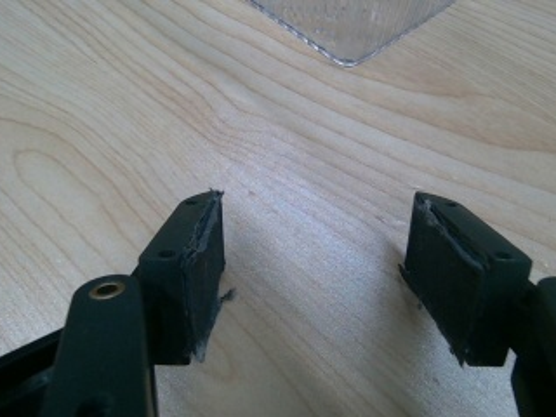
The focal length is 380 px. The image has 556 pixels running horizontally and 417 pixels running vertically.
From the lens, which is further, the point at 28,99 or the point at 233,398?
the point at 28,99

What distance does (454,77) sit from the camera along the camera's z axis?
0.476 ft

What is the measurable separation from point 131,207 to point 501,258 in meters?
0.101

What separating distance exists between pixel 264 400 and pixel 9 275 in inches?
3.16

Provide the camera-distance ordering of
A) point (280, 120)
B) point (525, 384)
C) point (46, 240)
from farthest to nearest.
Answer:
point (280, 120) → point (46, 240) → point (525, 384)

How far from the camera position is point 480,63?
0.149 metres

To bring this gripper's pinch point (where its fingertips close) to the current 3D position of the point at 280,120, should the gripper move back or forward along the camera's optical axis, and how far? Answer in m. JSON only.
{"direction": "forward", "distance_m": 0.023}

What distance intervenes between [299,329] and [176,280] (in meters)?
0.045

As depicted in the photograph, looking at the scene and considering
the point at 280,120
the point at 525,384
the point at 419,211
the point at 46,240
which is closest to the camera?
the point at 525,384

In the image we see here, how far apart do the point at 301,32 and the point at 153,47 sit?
61 millimetres

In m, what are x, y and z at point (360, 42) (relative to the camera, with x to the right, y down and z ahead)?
(0.031, -0.062, 0.140)

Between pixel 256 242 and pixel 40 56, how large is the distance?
0.122 metres

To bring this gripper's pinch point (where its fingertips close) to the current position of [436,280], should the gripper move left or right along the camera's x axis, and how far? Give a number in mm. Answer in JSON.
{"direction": "right", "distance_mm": 23}

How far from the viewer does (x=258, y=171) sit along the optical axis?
0.125 metres

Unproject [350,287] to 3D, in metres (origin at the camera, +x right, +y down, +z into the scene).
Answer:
(0.020, 0.022, 0.105)

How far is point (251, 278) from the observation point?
10.7cm

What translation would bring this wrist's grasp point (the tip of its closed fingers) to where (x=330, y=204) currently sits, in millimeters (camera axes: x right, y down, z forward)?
(5, -8, 6)

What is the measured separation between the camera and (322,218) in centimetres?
11.6

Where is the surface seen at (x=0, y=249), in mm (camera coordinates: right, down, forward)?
(-82, 12, 113)

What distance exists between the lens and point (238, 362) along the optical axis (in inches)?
3.79

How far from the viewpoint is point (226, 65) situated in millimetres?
150

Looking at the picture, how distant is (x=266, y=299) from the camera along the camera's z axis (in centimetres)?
10.4

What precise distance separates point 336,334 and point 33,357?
0.220 ft

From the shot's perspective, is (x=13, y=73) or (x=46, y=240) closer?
(x=46, y=240)

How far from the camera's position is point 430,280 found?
0.273 ft

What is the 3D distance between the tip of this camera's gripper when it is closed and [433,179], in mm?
44

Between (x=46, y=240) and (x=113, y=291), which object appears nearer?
(x=113, y=291)
